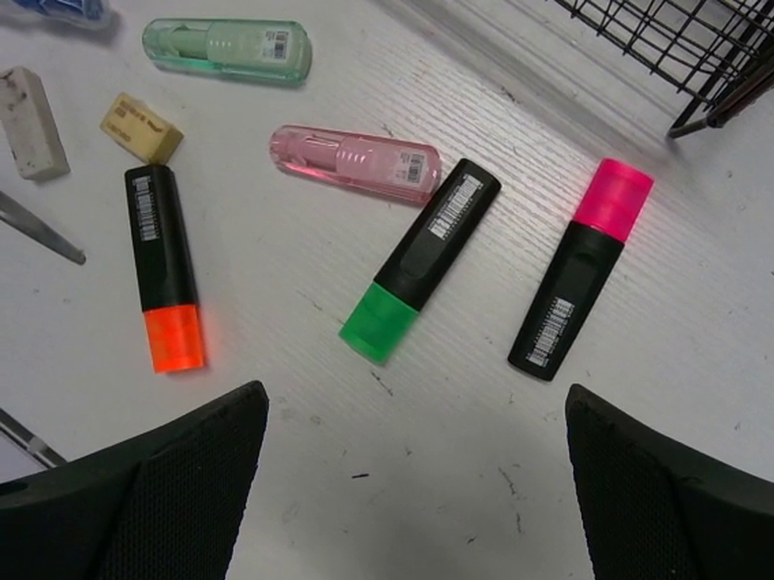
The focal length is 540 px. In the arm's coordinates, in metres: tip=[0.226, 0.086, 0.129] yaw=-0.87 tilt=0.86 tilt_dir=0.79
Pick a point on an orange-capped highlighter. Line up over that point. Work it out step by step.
Orange-capped highlighter: pixel (165, 276)
Spot straight below the gripper: (449, 361)
Offset right in the image ≈ -0.142 m
Offset up in the image ≈ 0.043 m
Image right, in the arm's axes = (cos(yaw), sin(yaw)) = (cos(-0.87), sin(-0.87)) = (0.645, -0.764)
Image up, in the arm's axes = (-sin(yaw), cos(yaw)) = (0.764, 0.645)
Move = offset right × image right + offset up × image up = -0.142 × (0.645, -0.764) + 0.043 × (0.764, 0.645) = (-0.059, 0.136) m
Target = tip + move = (0.226, 0.086) + (-0.059, 0.136) = (0.167, 0.222) m
Length of the move = √((-0.059)² + 0.136²) = 0.148 m
Lined up before the move (within 0.02 m)? 0.148 ≥ 0.02, so no
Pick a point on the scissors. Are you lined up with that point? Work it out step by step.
Scissors: pixel (14, 214)
Spot straight below the gripper: (449, 361)
Offset right in the image ≈ -0.239 m
Offset up in the image ≈ 0.077 m
Image right, in the arm's axes = (cos(yaw), sin(yaw)) = (cos(-0.87), sin(-0.87)) = (0.645, -0.764)
Image up, in the arm's axes = (-sin(yaw), cos(yaw)) = (0.764, 0.645)
Move = offset right × image right + offset up × image up = -0.239 × (0.645, -0.764) + 0.077 × (0.764, 0.645) = (-0.095, 0.232) m
Target = tip + move = (0.226, 0.086) + (-0.095, 0.232) = (0.131, 0.318) m
Length of the move = √((-0.095)² + 0.232²) = 0.251 m
Lined up (within 0.02 m)? 0.251 ≥ 0.02, so no
